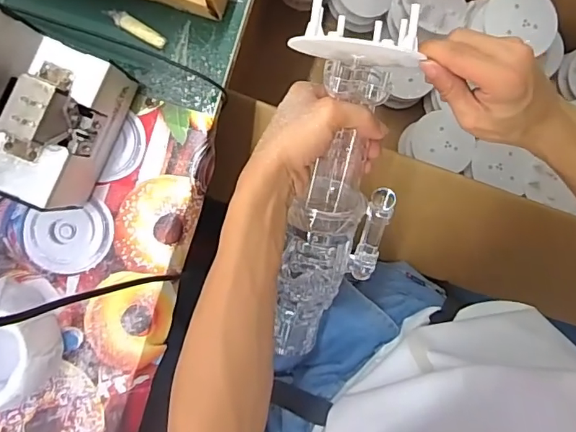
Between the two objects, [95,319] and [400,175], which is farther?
[400,175]

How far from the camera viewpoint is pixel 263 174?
36.6cm

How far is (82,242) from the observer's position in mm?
467

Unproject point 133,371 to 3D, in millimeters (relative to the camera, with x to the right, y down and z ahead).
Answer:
(-136, 136, 469)

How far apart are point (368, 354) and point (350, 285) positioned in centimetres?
7.8

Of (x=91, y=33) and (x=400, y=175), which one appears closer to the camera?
(x=91, y=33)

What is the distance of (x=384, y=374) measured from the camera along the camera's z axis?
480mm

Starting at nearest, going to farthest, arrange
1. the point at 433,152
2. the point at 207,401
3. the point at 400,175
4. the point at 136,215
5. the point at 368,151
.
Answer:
the point at 207,401 → the point at 368,151 → the point at 136,215 → the point at 400,175 → the point at 433,152

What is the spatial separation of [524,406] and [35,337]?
1.239ft

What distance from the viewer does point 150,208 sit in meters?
0.463

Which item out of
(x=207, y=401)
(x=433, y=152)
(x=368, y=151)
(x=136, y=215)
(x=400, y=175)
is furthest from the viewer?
(x=433, y=152)

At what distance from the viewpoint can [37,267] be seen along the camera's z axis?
18.46 inches

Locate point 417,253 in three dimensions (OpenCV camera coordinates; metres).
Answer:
(0.182, 0.050, 0.679)

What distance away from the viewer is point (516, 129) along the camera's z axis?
339mm

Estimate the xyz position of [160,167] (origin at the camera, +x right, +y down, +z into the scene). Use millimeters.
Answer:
(-116, -47, 462)

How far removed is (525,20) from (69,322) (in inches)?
26.06

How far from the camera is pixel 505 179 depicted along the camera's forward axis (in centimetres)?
76.1

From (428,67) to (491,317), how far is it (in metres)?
0.274

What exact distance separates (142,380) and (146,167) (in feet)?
0.633

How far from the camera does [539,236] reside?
565mm

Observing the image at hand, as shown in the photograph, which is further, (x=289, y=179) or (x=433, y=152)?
(x=433, y=152)

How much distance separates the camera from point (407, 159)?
578 mm

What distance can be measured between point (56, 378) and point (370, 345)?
301 millimetres
